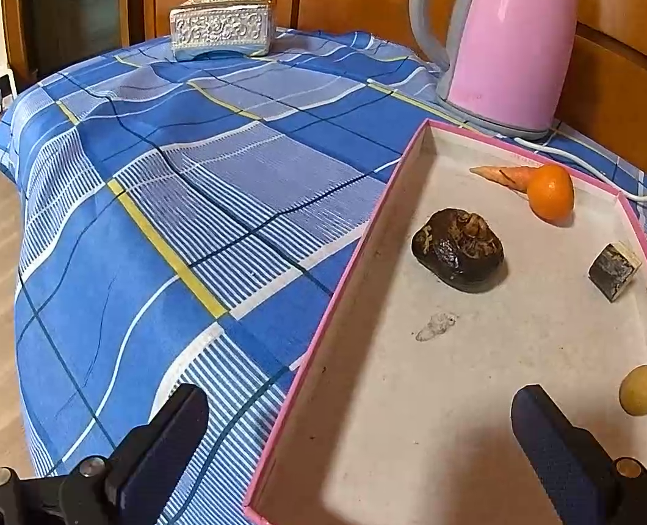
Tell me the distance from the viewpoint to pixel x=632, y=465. Close to 2 in.
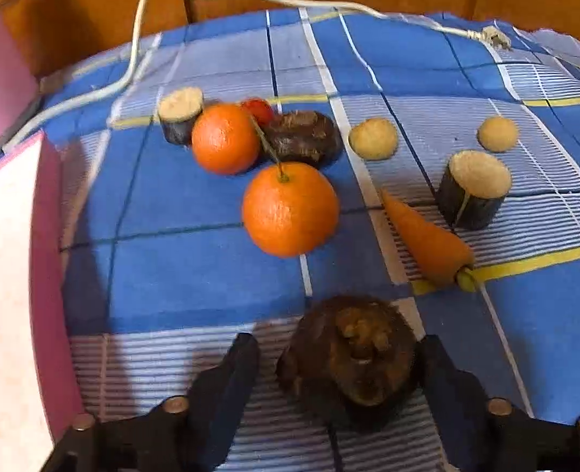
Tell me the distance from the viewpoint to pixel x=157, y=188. Close to 7 in.
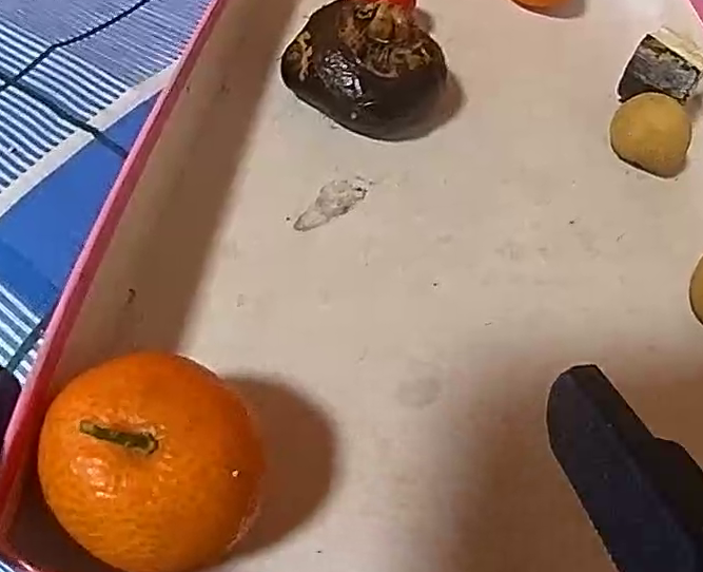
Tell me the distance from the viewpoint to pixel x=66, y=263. Close to 6 in.
